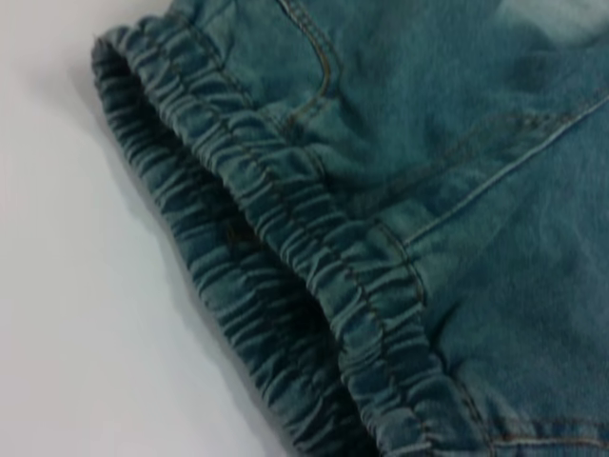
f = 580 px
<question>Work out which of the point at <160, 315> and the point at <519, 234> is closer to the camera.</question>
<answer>the point at <160, 315></answer>
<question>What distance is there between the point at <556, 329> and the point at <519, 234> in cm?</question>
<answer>4.4 centimetres</answer>
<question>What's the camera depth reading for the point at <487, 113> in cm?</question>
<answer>30.0 centimetres</answer>
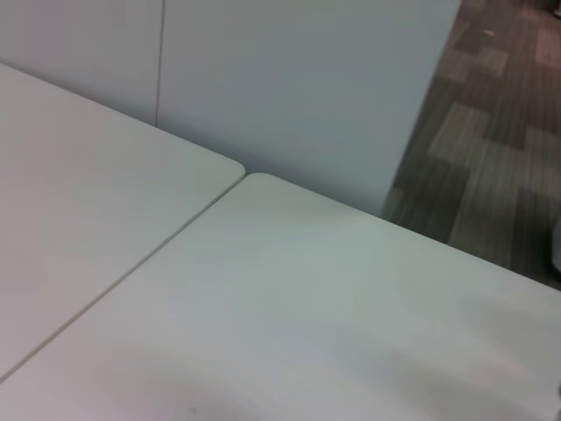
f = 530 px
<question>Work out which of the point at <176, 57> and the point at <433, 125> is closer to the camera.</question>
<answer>the point at <176, 57></answer>
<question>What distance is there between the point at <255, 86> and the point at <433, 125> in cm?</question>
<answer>232.7 centimetres</answer>
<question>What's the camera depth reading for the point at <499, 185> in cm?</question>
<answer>247.3 centimetres</answer>
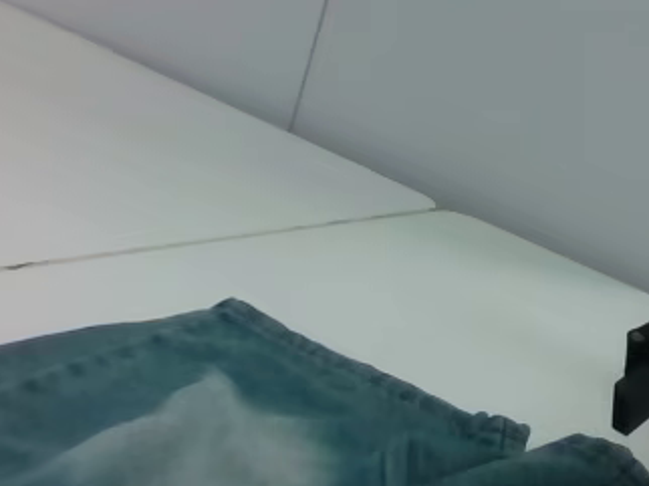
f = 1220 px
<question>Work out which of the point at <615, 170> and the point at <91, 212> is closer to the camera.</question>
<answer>the point at <91, 212></answer>
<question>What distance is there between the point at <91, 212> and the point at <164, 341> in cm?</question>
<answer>19.3 centimetres</answer>
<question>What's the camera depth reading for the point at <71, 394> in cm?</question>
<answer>50.7 centimetres</answer>
